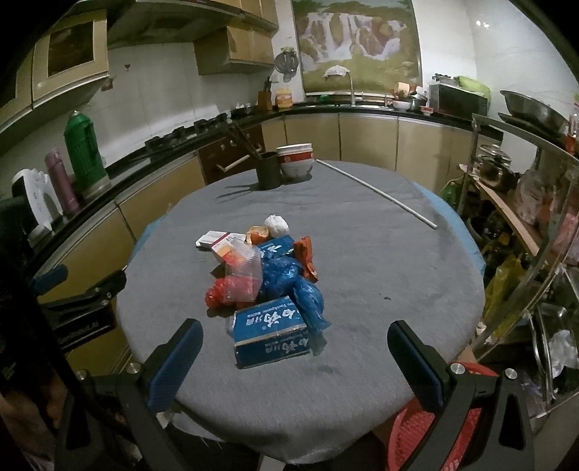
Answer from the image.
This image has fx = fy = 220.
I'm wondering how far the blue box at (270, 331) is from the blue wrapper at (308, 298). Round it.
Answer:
7 centimetres
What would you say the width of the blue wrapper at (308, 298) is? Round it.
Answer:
4 centimetres
